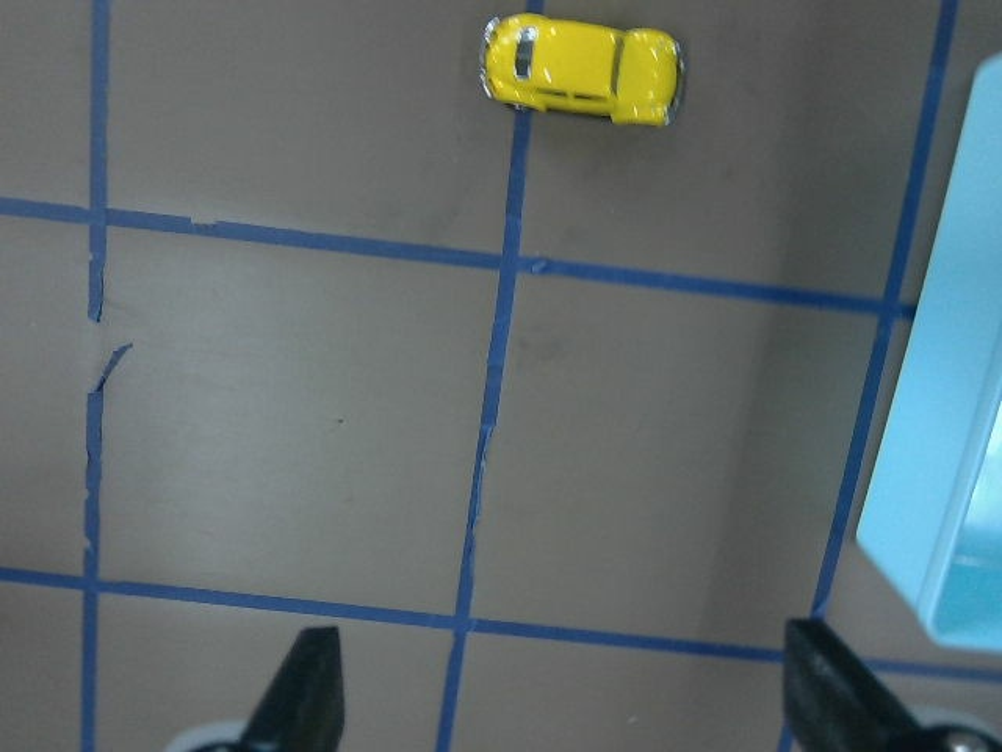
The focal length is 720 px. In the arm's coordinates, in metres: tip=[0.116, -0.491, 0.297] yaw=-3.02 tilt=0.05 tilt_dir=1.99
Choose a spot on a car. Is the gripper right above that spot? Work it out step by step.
Car: at (544, 63)
Spot straight below the gripper: (518, 402)
Offset right in the picture ≈ 0.016 m
Offset up in the picture ≈ 0.195 m
Picture right, in the arm's axes = (cos(yaw), sin(yaw)) = (cos(-3.02), sin(-3.02)) = (-0.993, -0.121)
Picture up, in the arm's axes = (-sin(yaw), cos(yaw)) = (0.121, -0.993)
Move = offset right × picture right + offset up × picture up = 0.016 × (-0.993, -0.121) + 0.195 × (0.121, -0.993) = (0.008, -0.196) m
New position = tip + move = (0.116, -0.491) + (0.008, -0.196) = (0.124, -0.687) m
Length of the move = √(0.008² + (-0.196)²) = 0.196 m
Lined up (within 0.02 m)? 0.196 ≥ 0.02, so no
